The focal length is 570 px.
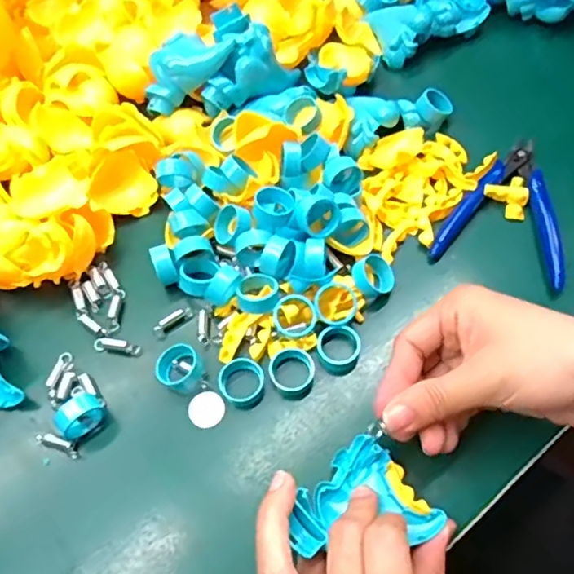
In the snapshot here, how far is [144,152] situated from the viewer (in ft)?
1.261

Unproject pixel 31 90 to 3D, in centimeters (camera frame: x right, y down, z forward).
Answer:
(-18.7, -14.4, 41.6)

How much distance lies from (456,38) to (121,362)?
36.5 cm

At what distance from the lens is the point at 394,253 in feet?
1.202

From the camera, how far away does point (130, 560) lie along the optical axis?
290mm

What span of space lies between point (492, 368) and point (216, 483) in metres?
0.158

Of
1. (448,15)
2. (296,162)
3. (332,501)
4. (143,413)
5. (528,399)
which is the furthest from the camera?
(448,15)

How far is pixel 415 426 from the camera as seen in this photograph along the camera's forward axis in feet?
0.904

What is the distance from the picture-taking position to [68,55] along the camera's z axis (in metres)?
0.412

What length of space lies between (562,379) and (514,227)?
0.146 metres

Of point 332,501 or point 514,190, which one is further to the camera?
point 514,190

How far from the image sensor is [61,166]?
0.366 meters

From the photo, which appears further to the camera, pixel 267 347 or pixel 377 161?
pixel 377 161

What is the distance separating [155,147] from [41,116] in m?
0.088

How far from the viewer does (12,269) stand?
33.9 cm

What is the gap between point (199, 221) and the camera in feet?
1.188

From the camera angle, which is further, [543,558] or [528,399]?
[543,558]

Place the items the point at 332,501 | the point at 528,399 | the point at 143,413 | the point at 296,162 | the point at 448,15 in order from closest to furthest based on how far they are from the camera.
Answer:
the point at 528,399 < the point at 332,501 < the point at 143,413 < the point at 296,162 < the point at 448,15

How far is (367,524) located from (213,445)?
0.103m

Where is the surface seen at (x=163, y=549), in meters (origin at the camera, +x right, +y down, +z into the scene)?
(-0.063, 0.135, 0.293)

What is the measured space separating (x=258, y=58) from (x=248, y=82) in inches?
0.72

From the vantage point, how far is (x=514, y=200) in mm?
379

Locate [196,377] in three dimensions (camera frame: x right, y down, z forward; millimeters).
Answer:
(-52, 52, 328)
